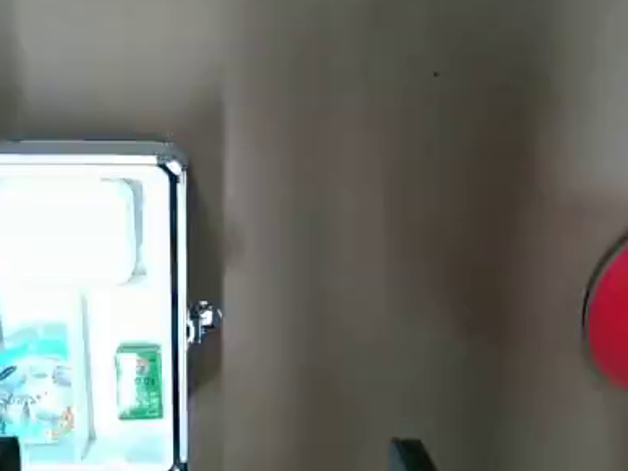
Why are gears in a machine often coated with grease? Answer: Grease reduces friction and wear where the gear teeth rub together.
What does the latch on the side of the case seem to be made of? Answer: It seems to be made of shiny metal.
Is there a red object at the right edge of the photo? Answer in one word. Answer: Yes
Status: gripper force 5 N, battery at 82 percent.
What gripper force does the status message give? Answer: 5 N
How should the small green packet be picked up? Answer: Grip it gently by its sides so that the packet isn't crushed or torn.
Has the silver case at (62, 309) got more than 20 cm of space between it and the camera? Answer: Yep
